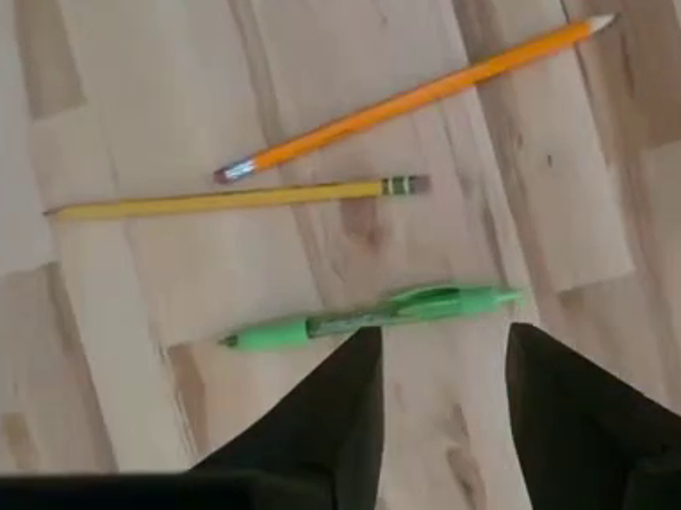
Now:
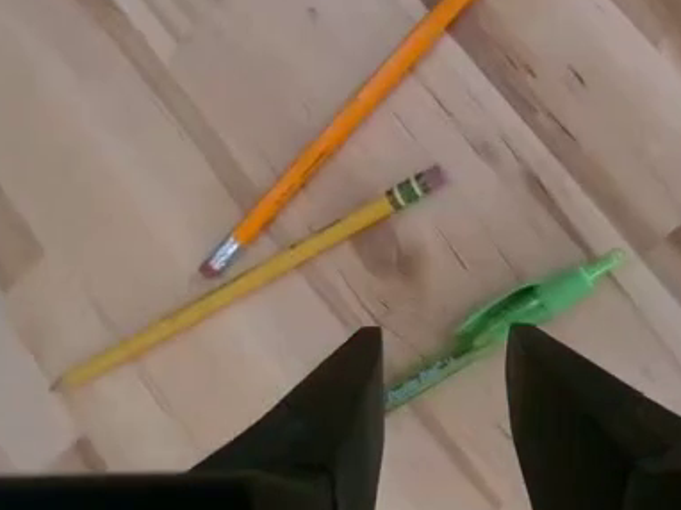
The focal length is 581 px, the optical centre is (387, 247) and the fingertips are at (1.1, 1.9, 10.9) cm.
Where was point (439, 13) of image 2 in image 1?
[475, 70]
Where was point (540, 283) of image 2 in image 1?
[462, 289]
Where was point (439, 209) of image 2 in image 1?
[415, 207]
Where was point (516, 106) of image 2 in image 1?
[499, 160]
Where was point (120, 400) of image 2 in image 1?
[99, 245]
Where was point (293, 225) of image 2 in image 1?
[301, 171]
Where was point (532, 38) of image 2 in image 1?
[531, 119]
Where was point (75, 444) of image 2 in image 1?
[46, 266]
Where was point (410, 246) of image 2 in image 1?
[383, 224]
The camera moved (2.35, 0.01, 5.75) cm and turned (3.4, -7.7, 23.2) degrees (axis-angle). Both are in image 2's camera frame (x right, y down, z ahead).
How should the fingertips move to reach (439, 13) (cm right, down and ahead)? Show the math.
Match in image 1: (475, 70)
Lens distortion: small
With the camera's turn undone = (475, 70) rotated by (-3.4, 7.7, -23.2) degrees = (481, 67)
Shift in y = 67 − 13 = 54 px
Pixels from centre = 67 − 247 = -180 px
Depth = (focal length × move down − pixels from centre × move ahead) / shift = (581 × 0.01 − (-180) × 5.75) / 54 = (5.81 − (-1035)) / 54 = 1040.81 / 54 = 19.3 cm
Right of the camera = (x − centre x) × depth / focal length = (439 − 387) × 19.3 / 581 = 1.7 cm
Down from the camera = (y − centre y) × depth / focal length = (13 − 247) × 19.3 / 581 = -7.8 cm
Offset = (right, down, depth) − fingertips = (1.7, -7.8, 19.3) − (1.1, 1.9, 10.9) = (0.6, -9.7, 8.4) cm
Between the fingers? no
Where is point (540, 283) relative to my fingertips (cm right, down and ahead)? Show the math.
Match in image 1: (462, 289)
Lens distortion: small
With the camera's turn undone = (462, 289) rotated by (-3.4, 7.7, -23.2) degrees = (560, 275)
Shift in x = 560 − 540 = 20 px
Pixels from centre = 560 − 387 = 173 px
Depth = (focal length × move right − pixels from centre × move ahead) / shift = (581 × 2.35 − 173 × 5.75) / 20 = (1365.35 − 994.75) / 20 = 370.6 / 20 = 18.5 cm
Right of the camera = (x − centre x) × depth / focal length = (540 − 387) × 18.5 / 581 = 4.9 cm
Down from the camera = (y − centre y) × depth / focal length = (283 − 247) × 18.5 / 581 = 1.1 cm
Offset = (right, down, depth) − fingertips = (4.9, 1.1, 18.5) − (1.1, 1.9, 10.9) = (3.8, -0.8, 7.6) cm
Between the fingers? no
